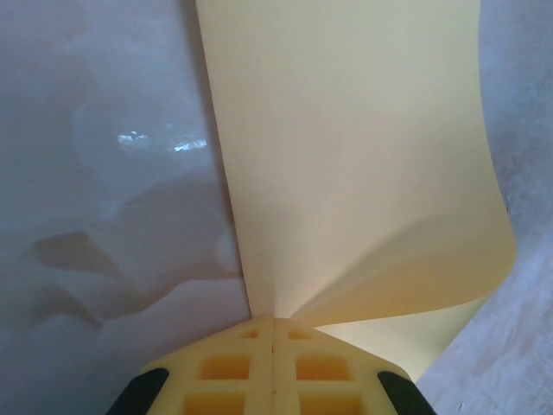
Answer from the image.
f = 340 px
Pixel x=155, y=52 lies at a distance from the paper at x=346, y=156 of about 54 millimeters.
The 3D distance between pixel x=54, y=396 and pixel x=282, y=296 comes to 55 millimeters.
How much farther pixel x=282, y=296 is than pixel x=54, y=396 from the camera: 25 millimeters.
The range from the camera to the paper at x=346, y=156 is 94 millimeters.
